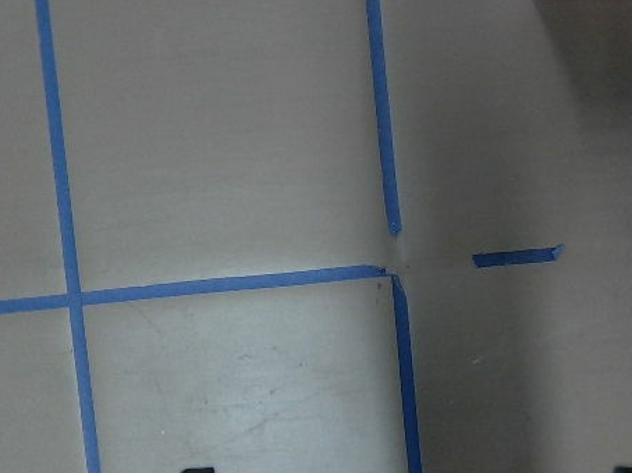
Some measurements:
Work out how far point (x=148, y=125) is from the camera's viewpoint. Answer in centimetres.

48.8 centimetres

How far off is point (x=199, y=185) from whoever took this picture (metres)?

0.486 metres

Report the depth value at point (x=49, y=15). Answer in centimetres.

49.1 centimetres

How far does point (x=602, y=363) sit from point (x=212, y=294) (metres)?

0.295 metres

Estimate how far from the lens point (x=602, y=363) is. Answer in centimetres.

46.4 centimetres

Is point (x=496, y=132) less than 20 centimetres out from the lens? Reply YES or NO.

NO

